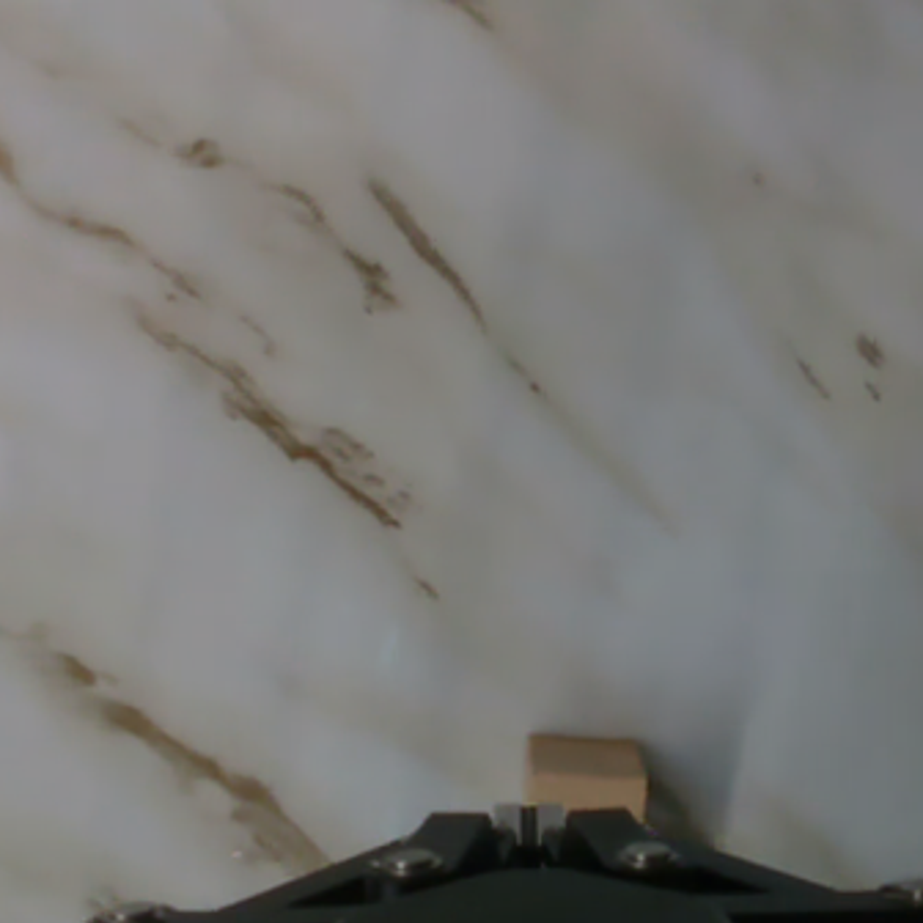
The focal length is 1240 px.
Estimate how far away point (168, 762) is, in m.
0.336
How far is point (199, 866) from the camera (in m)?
0.339
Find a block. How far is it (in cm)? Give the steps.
Position in the image: (583, 770)
Edges: (529, 772), (647, 781)
Apparent span = sqrt((647 - 529)^2 + (781 - 772)^2) = 118 px
Physical span ≈ 3.0 cm
Distance = focal length * physical span / apparent span = 1240 * 3.0 / 118 = 31.5 cm
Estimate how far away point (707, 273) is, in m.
0.329
